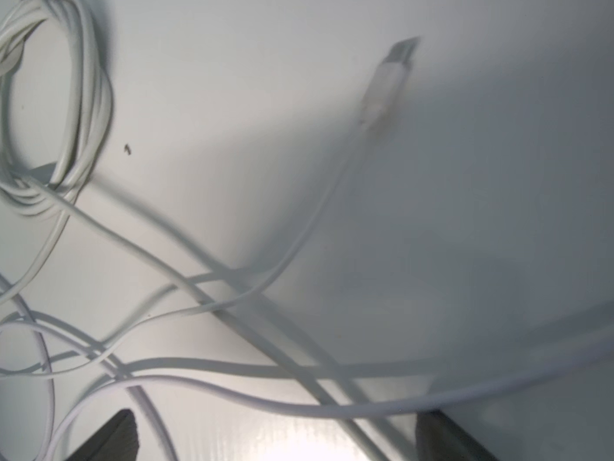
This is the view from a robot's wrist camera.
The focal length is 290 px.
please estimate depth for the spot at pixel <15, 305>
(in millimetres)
172 mm.
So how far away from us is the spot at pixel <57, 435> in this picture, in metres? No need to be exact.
0.15 m.
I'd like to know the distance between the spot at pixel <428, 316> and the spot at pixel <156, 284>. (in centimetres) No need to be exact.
12 cm.
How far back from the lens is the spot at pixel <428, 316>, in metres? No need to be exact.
0.10 m.
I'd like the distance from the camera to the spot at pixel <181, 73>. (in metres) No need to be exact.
0.14 m.
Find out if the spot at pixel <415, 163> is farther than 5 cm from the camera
Yes.
